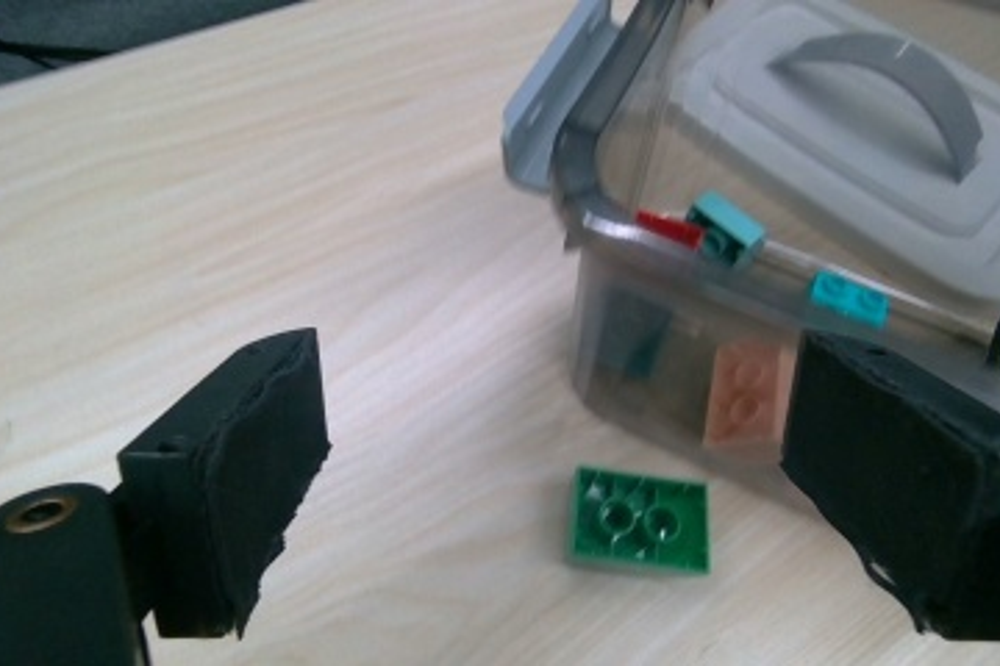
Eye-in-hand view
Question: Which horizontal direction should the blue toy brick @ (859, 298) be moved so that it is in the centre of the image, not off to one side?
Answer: Left

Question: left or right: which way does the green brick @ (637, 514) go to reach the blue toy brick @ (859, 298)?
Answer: Right

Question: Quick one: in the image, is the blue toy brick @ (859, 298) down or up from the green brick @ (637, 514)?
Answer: Up

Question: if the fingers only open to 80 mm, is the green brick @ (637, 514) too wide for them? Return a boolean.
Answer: False

